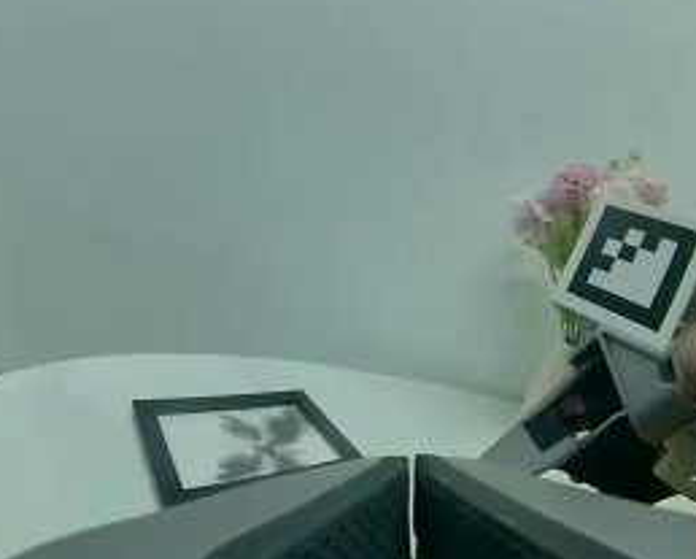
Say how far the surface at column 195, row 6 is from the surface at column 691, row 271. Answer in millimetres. Somewhere around 698 mm.
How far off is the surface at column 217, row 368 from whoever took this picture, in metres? Roughly 0.427 m.
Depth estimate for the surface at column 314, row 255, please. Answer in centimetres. The depth is 55.9 cm.
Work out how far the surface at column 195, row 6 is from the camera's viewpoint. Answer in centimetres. Approximately 54.6 cm.
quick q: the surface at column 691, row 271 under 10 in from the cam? Yes.
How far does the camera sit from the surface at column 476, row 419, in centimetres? 44.8 cm from the camera.
